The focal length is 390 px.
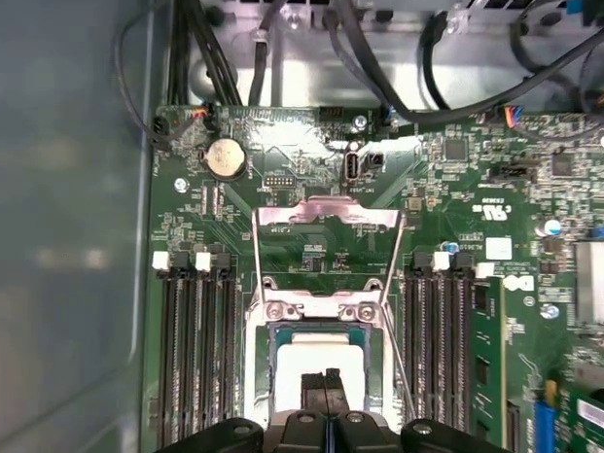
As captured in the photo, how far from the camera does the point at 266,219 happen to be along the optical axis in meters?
0.194

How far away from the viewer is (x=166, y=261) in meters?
0.184

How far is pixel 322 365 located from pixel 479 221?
0.112 m

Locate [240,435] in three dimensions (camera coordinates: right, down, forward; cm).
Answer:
(-1.6, 5.4, 9.7)

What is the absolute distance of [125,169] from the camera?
0.182 meters

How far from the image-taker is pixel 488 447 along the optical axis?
9.3cm

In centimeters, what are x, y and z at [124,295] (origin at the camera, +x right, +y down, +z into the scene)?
(-8.4, 3.2, 18.1)

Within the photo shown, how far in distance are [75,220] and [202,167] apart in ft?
0.253

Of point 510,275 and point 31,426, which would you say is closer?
point 31,426

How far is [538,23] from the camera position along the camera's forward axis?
0.759 ft

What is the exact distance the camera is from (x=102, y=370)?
161 millimetres

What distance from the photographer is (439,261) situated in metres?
0.184

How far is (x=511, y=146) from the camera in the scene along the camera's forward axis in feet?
0.685

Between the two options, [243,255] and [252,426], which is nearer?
[252,426]

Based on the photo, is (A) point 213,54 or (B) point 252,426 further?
(A) point 213,54

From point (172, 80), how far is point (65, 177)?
114 mm

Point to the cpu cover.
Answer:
[327,215]

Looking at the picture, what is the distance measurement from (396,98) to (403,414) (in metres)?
0.155

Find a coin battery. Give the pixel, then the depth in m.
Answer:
(226, 158), 0.200 m
